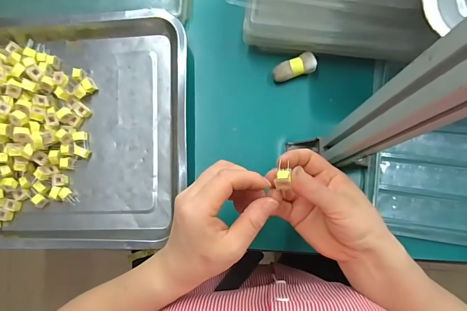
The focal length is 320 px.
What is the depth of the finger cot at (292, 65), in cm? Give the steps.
Endpoints: (272, 74), (317, 59)
Physical span: about 5.7 cm
Apparent span = sqrt((317 - 272)^2 + (74 - 59)^2) = 47 px
Depth = focal length * physical span / apparent span = 320 * 5.7 / 47 = 38.8 cm
